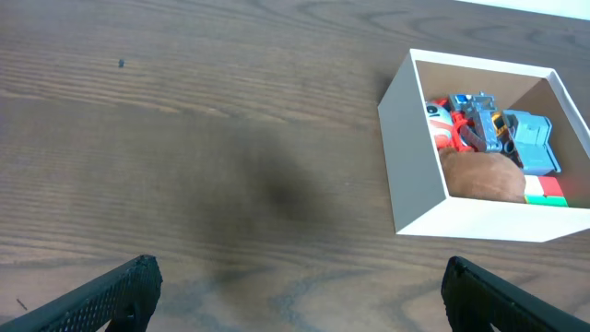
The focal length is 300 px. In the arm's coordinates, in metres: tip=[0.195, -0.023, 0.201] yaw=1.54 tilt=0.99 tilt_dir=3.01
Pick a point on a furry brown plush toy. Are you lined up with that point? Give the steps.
Furry brown plush toy: at (484, 176)
Where the gripper would land if it went straight down: (260, 316)
Error right in the picture ~ 0.199 m
Error up in the picture ~ 0.116 m
Picture right, in the arm's axes = (cos(yaw), sin(yaw)) = (cos(1.54), sin(1.54)) = (0.031, 1.000)
Picture up, in the arm's axes = (-sin(yaw), cos(yaw)) = (-1.000, 0.031)
Move = error right * picture right + error up * picture up = 0.199 * (0.031, 1.000) + 0.116 * (-1.000, 0.031) = (-0.110, 0.203) m
New position = tip + move = (0.195, -0.023) + (-0.110, 0.203) = (0.085, 0.180) m
Length of the move = sqrt((-0.110)**2 + 0.203**2) = 0.231 m
Lined up (within 0.02 m)? 0.231 >= 0.02, so no
